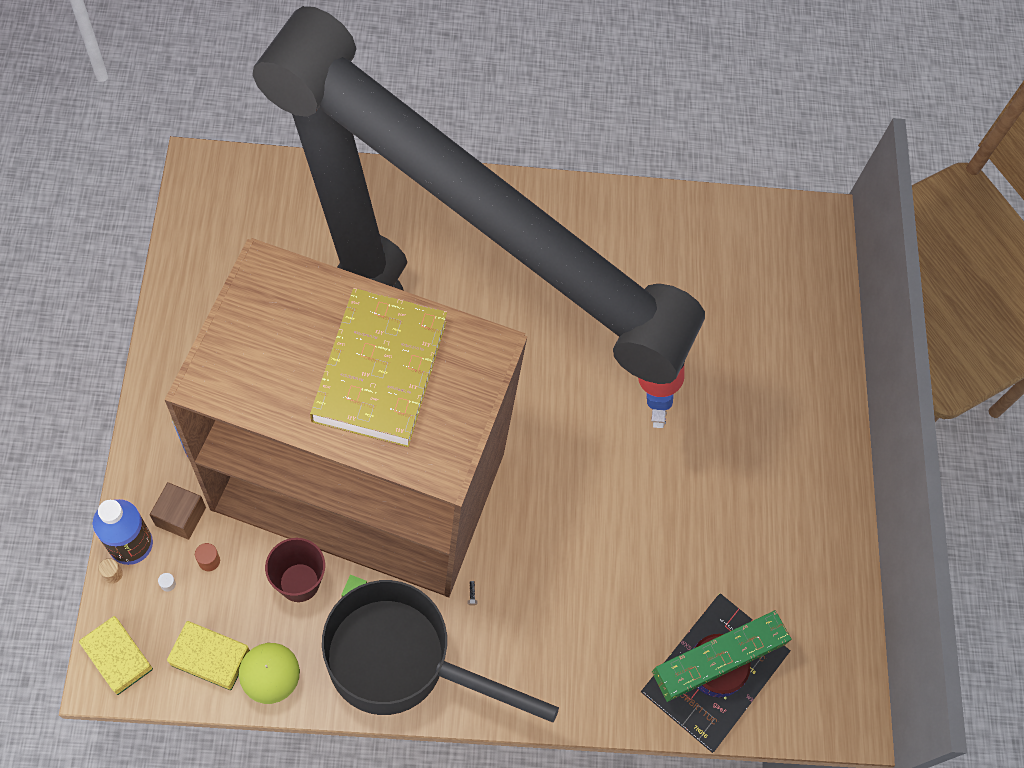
> How much is the width of the sponge at (115,655)?
0.06 metres
> Figure out the length of the sponge at (115,655).
0.10 metres
